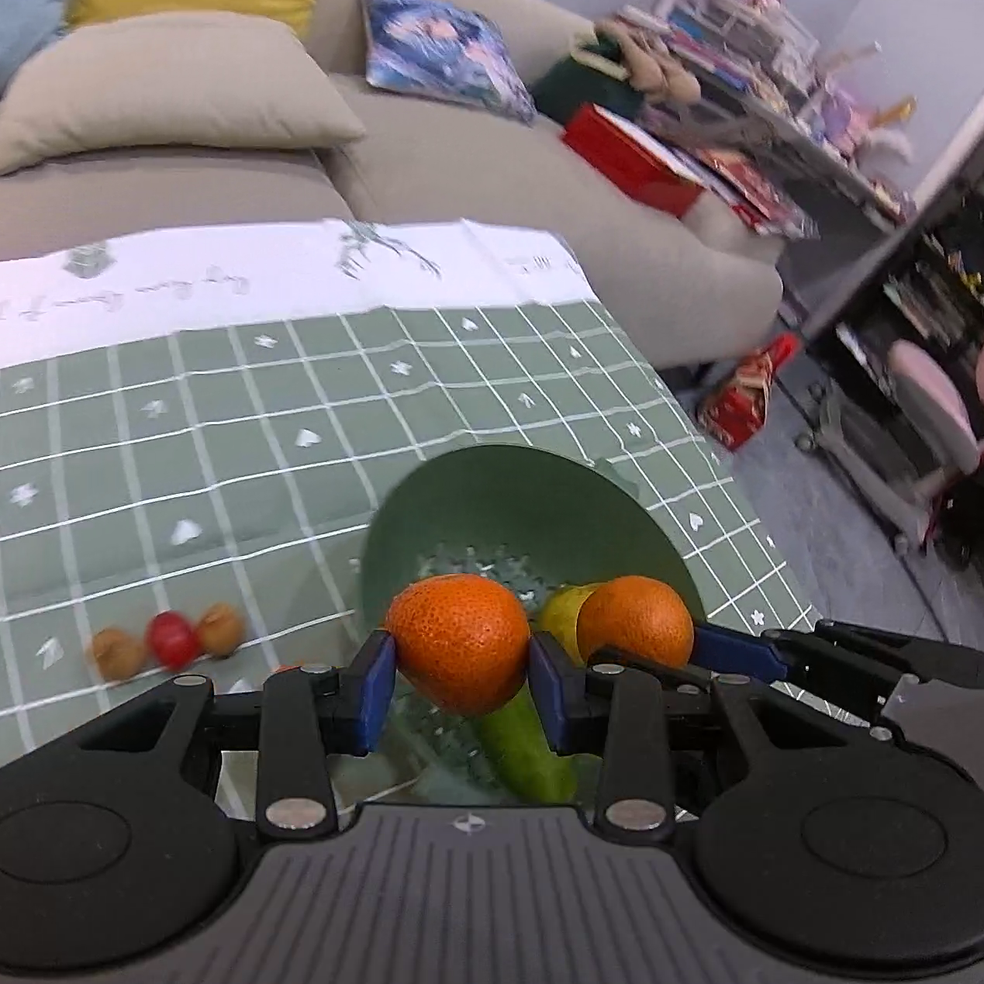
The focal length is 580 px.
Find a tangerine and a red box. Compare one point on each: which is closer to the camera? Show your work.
Tangerine: at (458, 628), depth ≈ 14.1 cm
Red box: at (609, 142), depth ≈ 87.8 cm
Depths: 14.1 < 87.8
Closer to the camera: tangerine
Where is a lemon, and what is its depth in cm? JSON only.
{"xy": [557, 611], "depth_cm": 30.9}
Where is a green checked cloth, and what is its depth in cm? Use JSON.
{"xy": [118, 433], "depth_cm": 31.6}
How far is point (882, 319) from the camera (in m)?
1.765
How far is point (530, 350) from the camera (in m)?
0.516
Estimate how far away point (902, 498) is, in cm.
139.3
